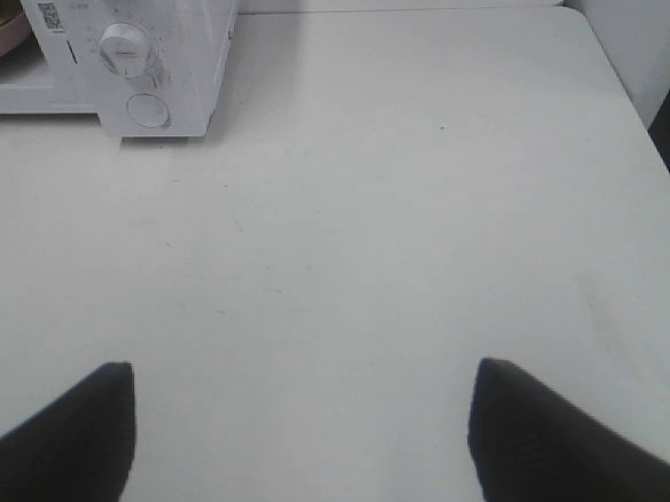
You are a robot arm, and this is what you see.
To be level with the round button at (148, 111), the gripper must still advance 41.4 cm.
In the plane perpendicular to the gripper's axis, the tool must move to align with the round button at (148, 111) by 12.6 cm to the left and 0.8 cm up.
